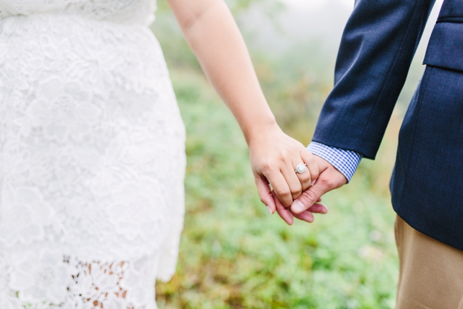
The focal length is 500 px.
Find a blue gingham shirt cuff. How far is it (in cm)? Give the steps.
Pixel: (337, 158)
Opposite edges: (308, 144), (356, 167)
Size in pixels = sqrt((356 - 308)^2 + (167 - 144)^2) = 53 px
Actual size: about 8.5 cm
Distance = focal length * actual size / size in pixels = 500 * 8.5 / 53 = 80.2 cm
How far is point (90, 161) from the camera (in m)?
0.704
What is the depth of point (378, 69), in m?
0.756
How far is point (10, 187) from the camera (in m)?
0.682
